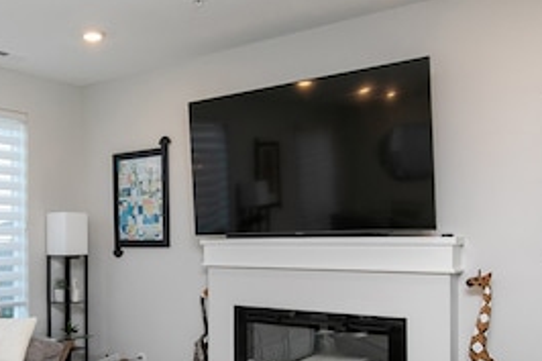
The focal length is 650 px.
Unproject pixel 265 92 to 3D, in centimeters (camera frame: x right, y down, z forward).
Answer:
(-6, -54, 431)

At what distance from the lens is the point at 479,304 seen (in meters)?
3.81

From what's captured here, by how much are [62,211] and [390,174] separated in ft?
8.91

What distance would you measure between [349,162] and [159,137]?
5.44 feet

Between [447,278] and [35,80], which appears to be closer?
[447,278]

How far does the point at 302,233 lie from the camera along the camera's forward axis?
165 inches

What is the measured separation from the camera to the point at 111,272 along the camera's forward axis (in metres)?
5.20

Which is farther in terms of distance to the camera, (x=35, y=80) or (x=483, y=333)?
(x=35, y=80)

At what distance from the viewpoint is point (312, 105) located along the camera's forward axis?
163 inches

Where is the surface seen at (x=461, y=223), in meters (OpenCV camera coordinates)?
(1.01, 0.26, 3.90)

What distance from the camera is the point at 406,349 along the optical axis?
386 centimetres

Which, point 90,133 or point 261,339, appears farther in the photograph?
point 90,133

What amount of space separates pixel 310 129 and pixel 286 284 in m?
0.98

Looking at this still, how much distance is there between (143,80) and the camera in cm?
517

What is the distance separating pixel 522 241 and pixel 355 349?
1.11 meters

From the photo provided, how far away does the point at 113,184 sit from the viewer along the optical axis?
5.24m

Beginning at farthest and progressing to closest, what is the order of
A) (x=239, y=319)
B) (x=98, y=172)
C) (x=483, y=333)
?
1. (x=98, y=172)
2. (x=239, y=319)
3. (x=483, y=333)

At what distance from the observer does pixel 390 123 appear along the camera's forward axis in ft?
12.7

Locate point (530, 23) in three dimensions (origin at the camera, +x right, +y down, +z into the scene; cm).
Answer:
(126, -76, 381)

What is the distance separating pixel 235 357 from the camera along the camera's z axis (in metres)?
4.42

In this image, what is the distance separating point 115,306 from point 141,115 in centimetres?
155

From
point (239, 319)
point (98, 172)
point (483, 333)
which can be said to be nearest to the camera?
point (483, 333)

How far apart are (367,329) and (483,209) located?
3.01ft
